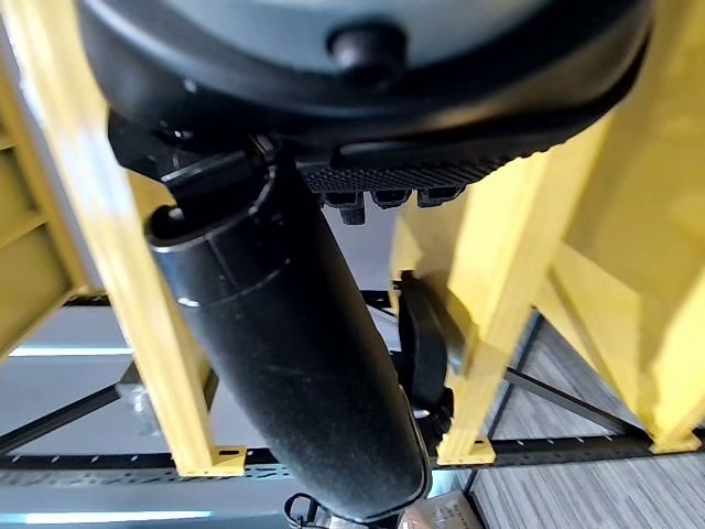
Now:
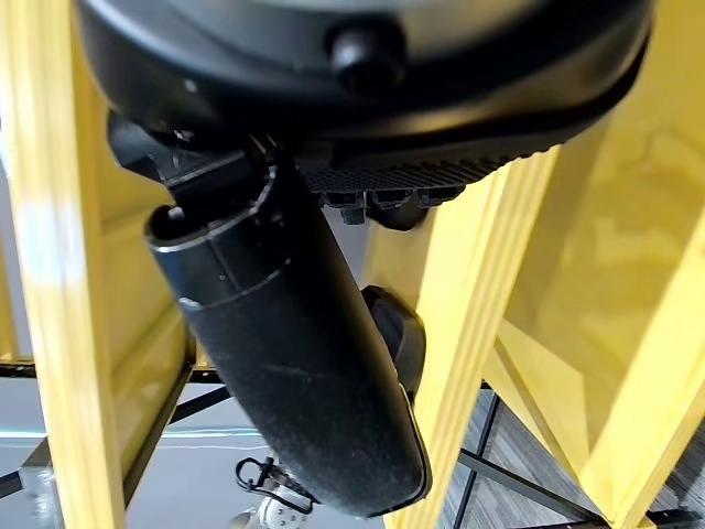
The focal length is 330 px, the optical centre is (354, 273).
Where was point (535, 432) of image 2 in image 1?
[580, 349]
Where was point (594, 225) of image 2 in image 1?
[679, 125]
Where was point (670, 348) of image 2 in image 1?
out of view
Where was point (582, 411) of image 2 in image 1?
[635, 331]
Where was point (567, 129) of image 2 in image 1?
on the gripper
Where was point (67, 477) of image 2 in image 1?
[154, 386]
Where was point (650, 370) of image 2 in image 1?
out of view
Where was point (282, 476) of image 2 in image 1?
hidden
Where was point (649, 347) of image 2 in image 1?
out of view
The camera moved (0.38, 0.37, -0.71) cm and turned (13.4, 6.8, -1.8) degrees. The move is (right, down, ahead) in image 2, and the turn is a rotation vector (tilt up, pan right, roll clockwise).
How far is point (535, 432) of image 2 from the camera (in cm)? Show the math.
Match in image 1: (580, 349)
Lens distortion: small
With the camera's turn undone = (580, 349) rotated by (-13.4, -6.8, 1.8) degrees = (539, 434)
Disparity in x = 539 − 535 = 4 px, too small to triangulate
Estimated depth ≈ 70.9 cm
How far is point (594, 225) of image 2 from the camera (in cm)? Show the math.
Match in image 1: (679, 125)
Lens distortion: small
With the camera's turn undone = (679, 125) rotated by (-13.4, -6.8, 1.8) degrees = (595, 228)
Disparity in y = 228 − 225 = 3 px, too small to triangulate
Estimated depth ≈ 61.6 cm
